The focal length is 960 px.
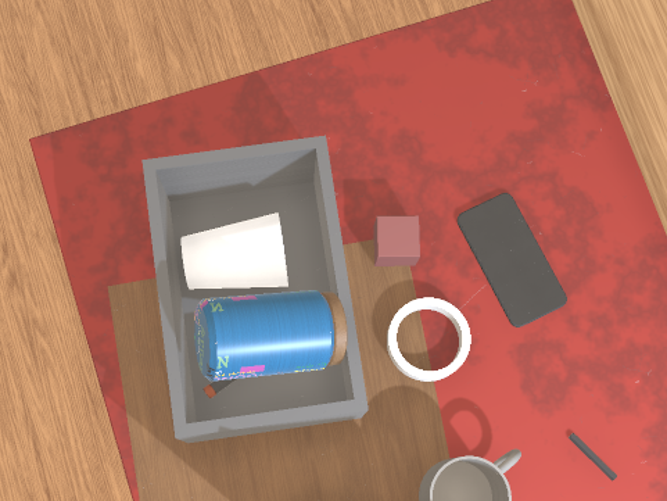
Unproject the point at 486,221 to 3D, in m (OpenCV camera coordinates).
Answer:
(0.181, -0.034, 1.152)

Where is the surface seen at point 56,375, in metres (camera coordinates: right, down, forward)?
(-0.511, 0.230, 1.746)

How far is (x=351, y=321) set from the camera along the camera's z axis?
1.00 metres

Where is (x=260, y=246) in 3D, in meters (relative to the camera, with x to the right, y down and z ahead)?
(-0.081, -0.004, 1.055)

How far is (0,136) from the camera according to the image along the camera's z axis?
1.85 m

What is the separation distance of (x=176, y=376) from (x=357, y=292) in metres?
0.26

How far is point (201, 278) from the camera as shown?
3.489 feet

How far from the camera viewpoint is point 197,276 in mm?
1062

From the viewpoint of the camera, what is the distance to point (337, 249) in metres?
1.02

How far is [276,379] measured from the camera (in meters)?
1.10

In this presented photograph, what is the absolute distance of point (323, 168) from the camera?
1.04 m

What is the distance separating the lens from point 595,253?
1.16 m

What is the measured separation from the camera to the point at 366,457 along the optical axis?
42.81 inches
